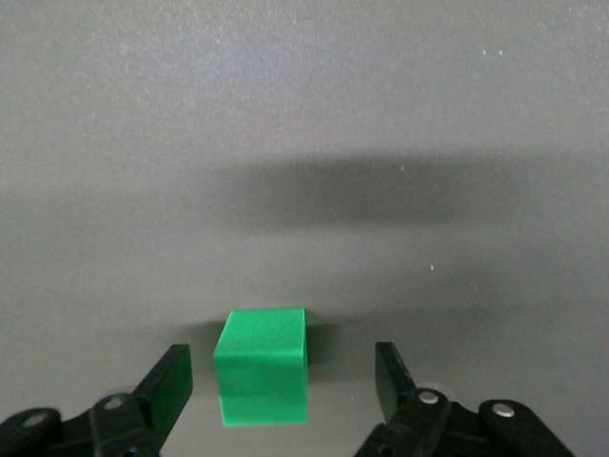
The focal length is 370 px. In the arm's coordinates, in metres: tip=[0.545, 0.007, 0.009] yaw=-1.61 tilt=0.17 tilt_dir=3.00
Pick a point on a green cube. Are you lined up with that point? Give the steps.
Green cube: pixel (261, 349)
Going straight down, the gripper lands at: (284, 372)
Gap right in the image ≈ -0.006 m
Gap up in the image ≈ 0.025 m
Image right, in the arm's axes = (cos(yaw), sin(yaw)) = (cos(-1.61), sin(-1.61)) = (-0.039, -0.999)
Image up, in the arm's axes = (-sin(yaw), cos(yaw)) = (0.999, -0.039)
Move = gap right × image right + gap up × image up = -0.006 × (-0.039, -0.999) + 0.025 × (0.999, -0.039) = (0.025, 0.005) m
New position = tip + move = (0.545, 0.007) + (0.025, 0.005) = (0.570, 0.012) m
Length of the move = √(0.025² + 0.005²) = 0.025 m
Lined up (within 0.02 m)? 0.025 ≥ 0.02, so no
